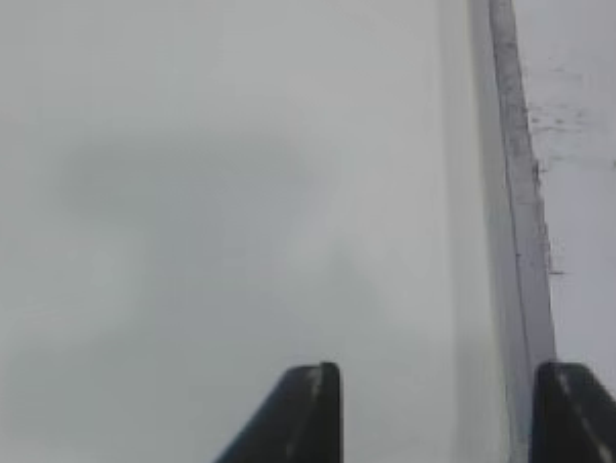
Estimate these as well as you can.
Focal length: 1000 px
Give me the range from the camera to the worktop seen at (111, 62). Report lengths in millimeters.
about 438 mm
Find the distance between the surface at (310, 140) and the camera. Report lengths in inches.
about 16.0 in
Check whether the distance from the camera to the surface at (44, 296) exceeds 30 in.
no
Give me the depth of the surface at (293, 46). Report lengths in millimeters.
about 439 mm
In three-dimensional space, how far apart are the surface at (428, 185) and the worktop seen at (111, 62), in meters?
about 0.149 m
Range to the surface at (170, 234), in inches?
about 15.1 in
